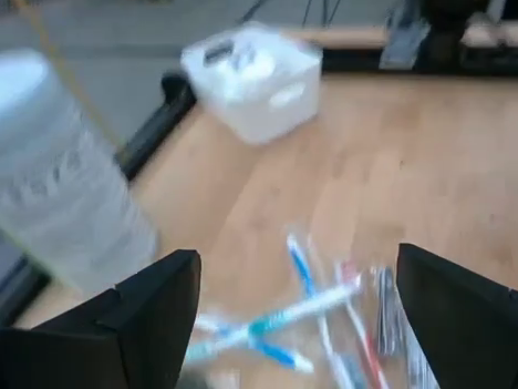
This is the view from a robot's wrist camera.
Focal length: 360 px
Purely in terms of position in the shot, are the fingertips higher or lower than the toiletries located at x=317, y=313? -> Higher
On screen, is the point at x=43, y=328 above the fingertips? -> No
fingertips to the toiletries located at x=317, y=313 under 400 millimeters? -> Yes
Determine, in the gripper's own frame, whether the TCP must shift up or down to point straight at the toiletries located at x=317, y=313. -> Down
